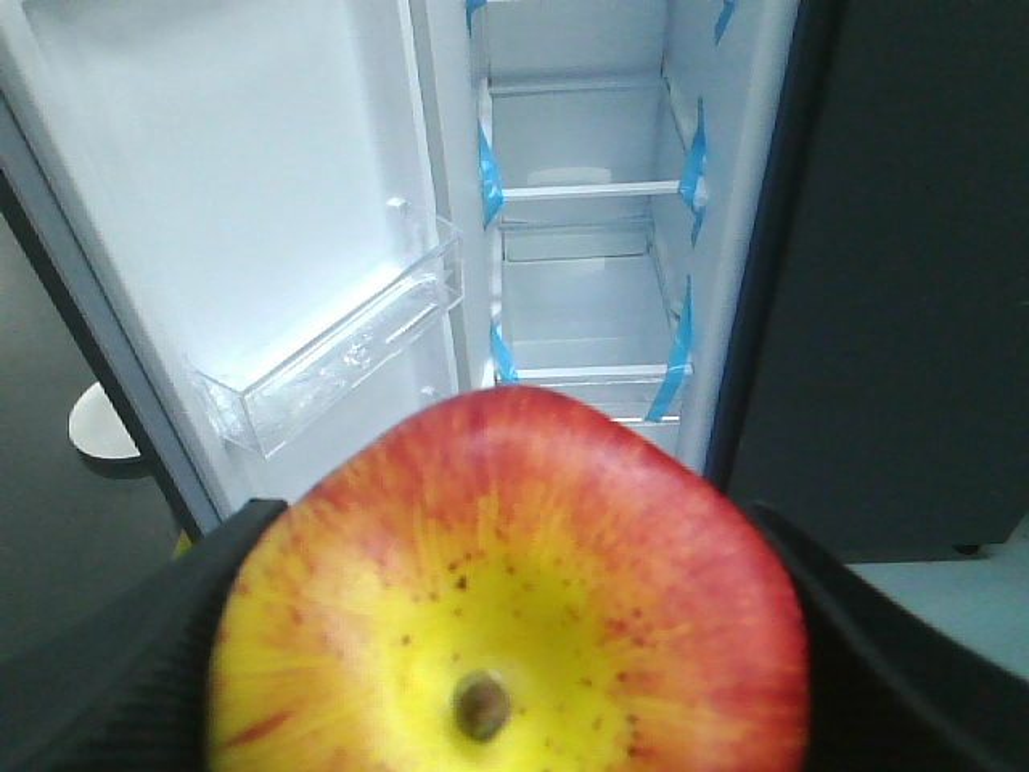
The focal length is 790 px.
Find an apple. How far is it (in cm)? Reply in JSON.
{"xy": [512, 591], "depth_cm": 8.7}
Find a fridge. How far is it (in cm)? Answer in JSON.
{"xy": [312, 217], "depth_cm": 70.3}
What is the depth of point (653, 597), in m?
0.086
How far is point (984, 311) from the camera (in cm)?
95.8
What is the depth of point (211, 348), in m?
0.647
